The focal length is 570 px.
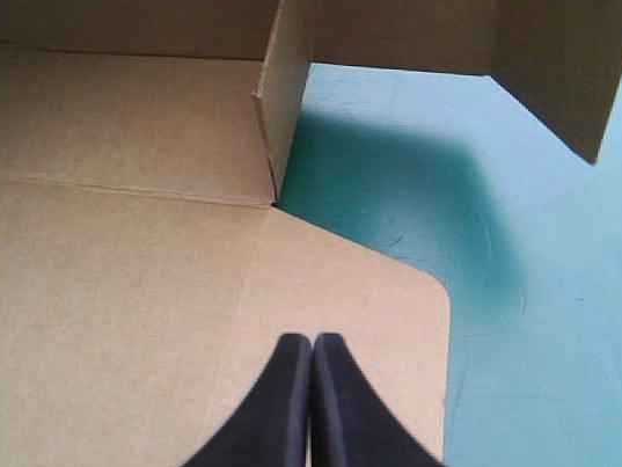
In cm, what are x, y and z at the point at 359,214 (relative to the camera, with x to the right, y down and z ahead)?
(2.6, -1.0, 30.5)

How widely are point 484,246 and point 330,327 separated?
89 millimetres

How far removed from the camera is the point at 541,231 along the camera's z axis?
292 millimetres

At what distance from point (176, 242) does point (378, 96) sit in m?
0.155

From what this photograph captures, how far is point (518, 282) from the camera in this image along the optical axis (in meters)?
0.277

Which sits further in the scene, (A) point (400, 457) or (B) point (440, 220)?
(B) point (440, 220)

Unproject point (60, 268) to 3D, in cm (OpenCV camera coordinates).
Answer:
(-12.9, 1.8, 29.6)

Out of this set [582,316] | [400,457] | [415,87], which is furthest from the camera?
[415,87]

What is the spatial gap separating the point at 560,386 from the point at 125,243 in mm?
219

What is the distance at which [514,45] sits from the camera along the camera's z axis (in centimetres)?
27.8

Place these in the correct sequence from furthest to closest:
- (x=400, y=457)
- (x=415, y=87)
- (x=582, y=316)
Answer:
1. (x=415, y=87)
2. (x=582, y=316)
3. (x=400, y=457)

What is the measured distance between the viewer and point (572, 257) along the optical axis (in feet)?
0.928

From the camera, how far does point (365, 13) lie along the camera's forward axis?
0.965 ft

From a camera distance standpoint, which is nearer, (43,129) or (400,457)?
(400,457)

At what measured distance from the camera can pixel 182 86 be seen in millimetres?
360

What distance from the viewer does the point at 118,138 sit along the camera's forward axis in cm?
34.1

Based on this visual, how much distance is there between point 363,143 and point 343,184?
0.109 ft

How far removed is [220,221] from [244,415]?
0.225 m

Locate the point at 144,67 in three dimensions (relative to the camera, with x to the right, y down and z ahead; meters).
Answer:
(-0.108, -0.108, 0.371)

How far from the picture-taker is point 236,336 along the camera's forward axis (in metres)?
0.269

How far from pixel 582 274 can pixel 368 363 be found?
0.369 ft

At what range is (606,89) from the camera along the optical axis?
0.730 ft
